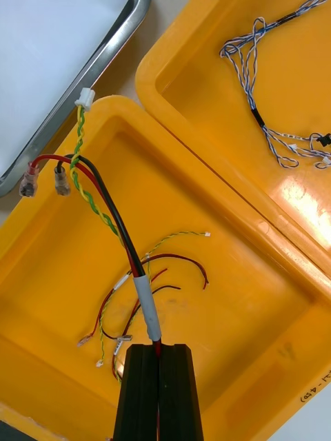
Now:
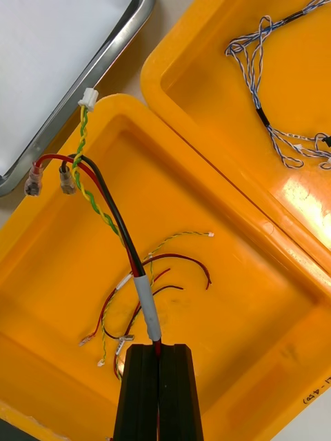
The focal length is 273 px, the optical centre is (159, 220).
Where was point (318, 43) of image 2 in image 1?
[311, 44]
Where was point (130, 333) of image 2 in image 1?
[128, 334]
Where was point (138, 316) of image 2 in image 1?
[136, 316]
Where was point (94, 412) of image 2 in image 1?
[93, 412]
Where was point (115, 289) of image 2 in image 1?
[113, 289]
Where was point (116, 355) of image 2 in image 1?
[114, 356]
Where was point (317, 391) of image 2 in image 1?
[314, 389]
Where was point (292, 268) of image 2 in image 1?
[288, 267]
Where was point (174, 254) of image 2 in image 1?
[171, 254]
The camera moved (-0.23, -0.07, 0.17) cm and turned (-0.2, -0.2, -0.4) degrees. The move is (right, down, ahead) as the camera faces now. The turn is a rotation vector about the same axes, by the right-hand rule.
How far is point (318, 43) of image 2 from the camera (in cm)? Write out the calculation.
Same point in image 1: (311, 44)
Lens distortion: too large to triangulate
Estimated depth ≈ 26.0 cm
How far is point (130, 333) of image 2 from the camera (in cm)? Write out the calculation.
Same point in image 1: (128, 334)
Lens distortion: small
With the camera's turn undone = (128, 334) rotated by (0.2, 0.2, 0.4) degrees = (128, 333)
Shift in x = 128 − 130 = -2 px, too small to triangulate
Estimated depth ≈ 31.5 cm
